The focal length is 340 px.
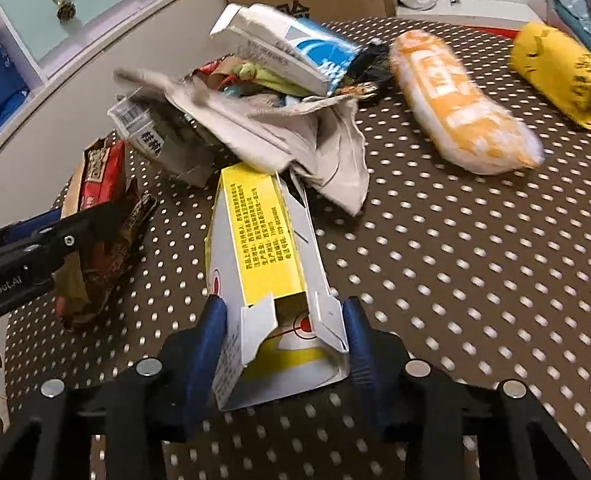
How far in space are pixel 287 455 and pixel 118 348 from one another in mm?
115

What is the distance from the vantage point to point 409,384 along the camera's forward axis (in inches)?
2.92

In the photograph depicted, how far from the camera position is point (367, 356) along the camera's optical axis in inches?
3.41

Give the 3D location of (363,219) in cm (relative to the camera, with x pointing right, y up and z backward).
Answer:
(3.7, 1.1, -17.9)

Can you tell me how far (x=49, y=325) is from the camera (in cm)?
19.6

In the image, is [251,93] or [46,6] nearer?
[251,93]

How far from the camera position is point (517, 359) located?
0.373 ft

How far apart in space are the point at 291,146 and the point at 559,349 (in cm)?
16.6

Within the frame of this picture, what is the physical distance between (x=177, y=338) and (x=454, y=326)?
4.45 inches

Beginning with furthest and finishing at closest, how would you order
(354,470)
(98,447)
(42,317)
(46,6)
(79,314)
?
(46,6)
(42,317)
(79,314)
(98,447)
(354,470)

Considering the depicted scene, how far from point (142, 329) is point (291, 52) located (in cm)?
20.8

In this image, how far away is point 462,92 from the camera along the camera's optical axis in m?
0.16

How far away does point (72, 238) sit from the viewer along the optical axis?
0.446 ft

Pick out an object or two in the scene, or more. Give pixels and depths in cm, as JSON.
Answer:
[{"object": "yellow-and-white cardboard carton", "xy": [266, 255], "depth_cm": 12.6}, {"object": "blue-and-white flattened box", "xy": [293, 43], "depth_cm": 22.3}, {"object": "grey crumpled paper sheet", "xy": [282, 130], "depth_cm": 17.7}, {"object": "orange-and-white plastic packet", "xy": [457, 114], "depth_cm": 15.9}]

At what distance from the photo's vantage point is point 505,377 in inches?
4.39

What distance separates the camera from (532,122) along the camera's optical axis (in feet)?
0.60

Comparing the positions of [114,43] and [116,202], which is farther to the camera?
[114,43]

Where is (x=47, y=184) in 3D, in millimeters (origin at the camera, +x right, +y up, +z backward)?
(-504, 105, -539)
